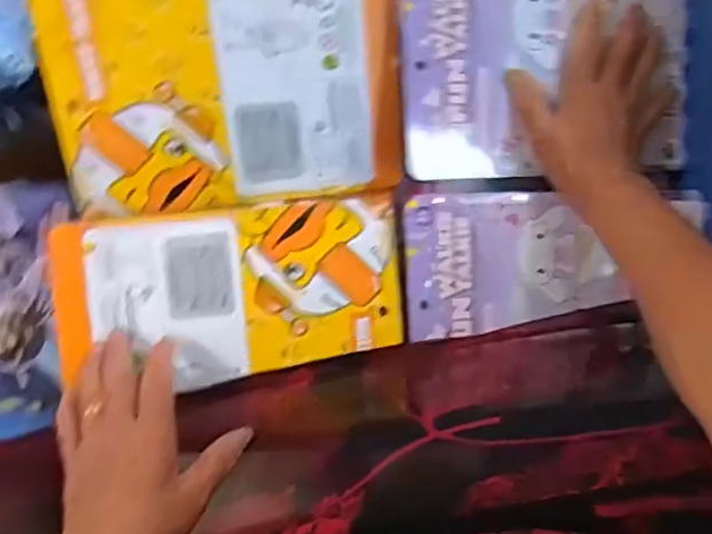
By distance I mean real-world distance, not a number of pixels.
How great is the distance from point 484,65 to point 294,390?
11.11 inches

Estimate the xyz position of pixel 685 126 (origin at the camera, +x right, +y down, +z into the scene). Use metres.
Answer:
(0.289, -0.123, 0.540)

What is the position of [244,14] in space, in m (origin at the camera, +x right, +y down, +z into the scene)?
(-0.079, -0.183, 0.474)

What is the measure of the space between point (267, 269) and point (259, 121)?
114 millimetres

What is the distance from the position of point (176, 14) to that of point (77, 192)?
0.493 feet

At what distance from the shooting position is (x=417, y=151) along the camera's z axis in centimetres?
49.4

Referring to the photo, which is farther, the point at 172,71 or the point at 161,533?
the point at 172,71

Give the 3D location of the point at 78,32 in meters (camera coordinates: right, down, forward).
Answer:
(-0.188, -0.162, 0.463)

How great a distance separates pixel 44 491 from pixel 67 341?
4.02 inches

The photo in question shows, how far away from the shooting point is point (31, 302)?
0.57 metres

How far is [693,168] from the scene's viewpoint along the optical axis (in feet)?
1.76

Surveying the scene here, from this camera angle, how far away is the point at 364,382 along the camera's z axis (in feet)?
1.58

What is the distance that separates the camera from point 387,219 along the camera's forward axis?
48.8 cm

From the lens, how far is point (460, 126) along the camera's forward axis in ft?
1.62

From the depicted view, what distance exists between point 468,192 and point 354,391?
17.6 cm

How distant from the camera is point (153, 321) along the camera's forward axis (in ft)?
1.62

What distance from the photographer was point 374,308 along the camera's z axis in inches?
19.18

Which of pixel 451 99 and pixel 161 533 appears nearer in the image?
pixel 161 533

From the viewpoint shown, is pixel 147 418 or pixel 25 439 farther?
pixel 25 439

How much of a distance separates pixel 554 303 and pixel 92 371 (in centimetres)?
33.9

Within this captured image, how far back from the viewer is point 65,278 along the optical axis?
49.0cm
